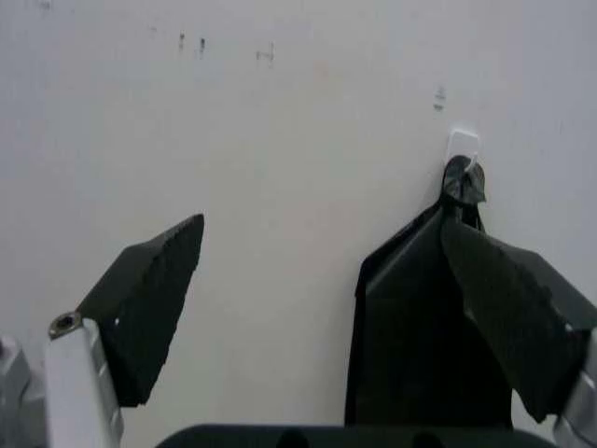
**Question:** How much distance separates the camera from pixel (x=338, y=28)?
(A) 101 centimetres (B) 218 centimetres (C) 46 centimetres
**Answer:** (C)

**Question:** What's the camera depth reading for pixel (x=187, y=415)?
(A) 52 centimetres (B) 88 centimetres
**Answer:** (A)

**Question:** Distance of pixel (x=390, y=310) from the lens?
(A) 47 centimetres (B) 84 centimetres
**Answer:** (A)

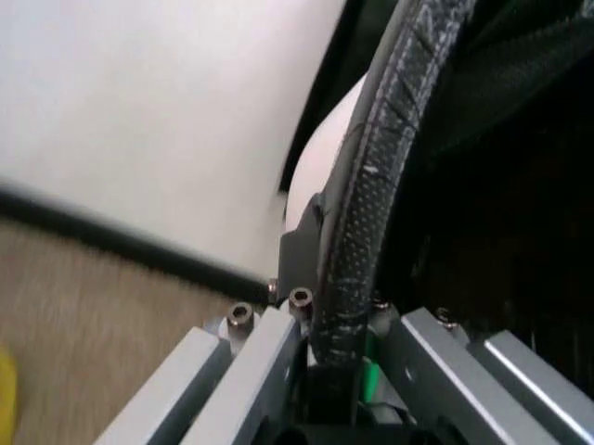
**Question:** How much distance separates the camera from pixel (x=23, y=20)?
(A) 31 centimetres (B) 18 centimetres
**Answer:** (A)

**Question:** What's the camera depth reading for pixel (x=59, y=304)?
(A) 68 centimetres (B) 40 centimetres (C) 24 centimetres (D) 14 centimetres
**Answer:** (B)

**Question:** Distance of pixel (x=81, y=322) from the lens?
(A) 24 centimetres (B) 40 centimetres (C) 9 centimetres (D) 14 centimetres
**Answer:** (B)

